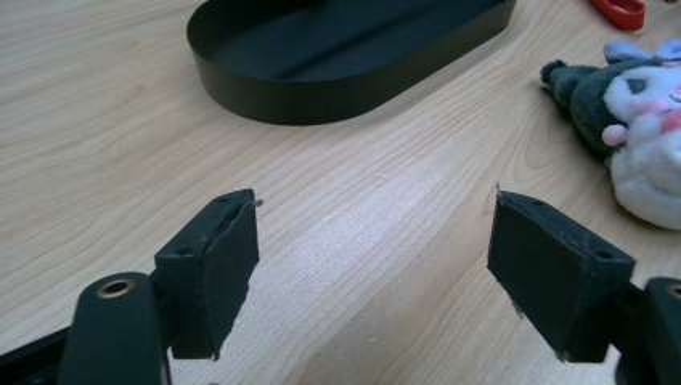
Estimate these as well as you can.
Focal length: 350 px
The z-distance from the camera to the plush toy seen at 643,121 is 16 cm.
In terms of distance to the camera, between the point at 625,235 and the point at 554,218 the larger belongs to the point at 625,235.
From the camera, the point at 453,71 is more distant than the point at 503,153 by 5 cm.
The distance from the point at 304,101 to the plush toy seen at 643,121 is 16 cm.
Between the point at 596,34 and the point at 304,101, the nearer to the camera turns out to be the point at 304,101.
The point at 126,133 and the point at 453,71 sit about 22 cm from each other.
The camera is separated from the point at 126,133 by 21 cm.
